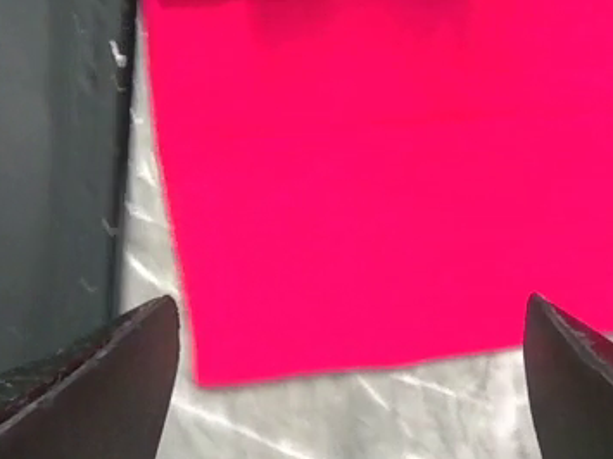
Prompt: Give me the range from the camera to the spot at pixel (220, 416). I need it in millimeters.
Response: 305 millimeters

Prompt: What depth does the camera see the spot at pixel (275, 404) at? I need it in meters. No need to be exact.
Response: 0.30 meters

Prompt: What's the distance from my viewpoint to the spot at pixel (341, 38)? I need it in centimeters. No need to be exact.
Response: 31 centimeters

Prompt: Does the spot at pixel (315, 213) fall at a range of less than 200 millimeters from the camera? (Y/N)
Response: N

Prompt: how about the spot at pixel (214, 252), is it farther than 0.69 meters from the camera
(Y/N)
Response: N

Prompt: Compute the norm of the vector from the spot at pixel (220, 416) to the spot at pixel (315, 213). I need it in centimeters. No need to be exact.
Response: 10 centimeters

